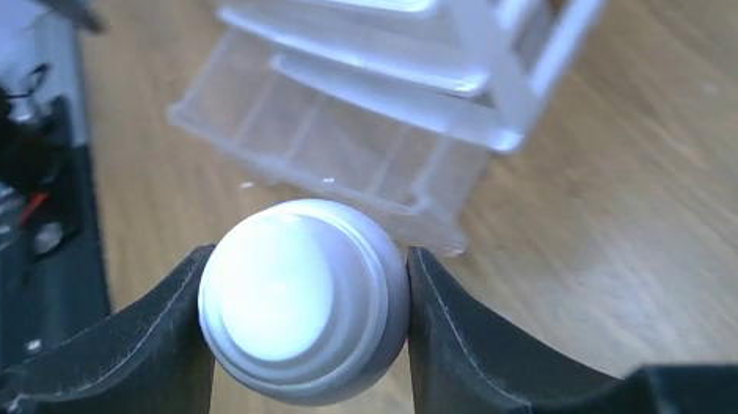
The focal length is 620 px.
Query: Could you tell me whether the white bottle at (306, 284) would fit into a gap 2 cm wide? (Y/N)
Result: N
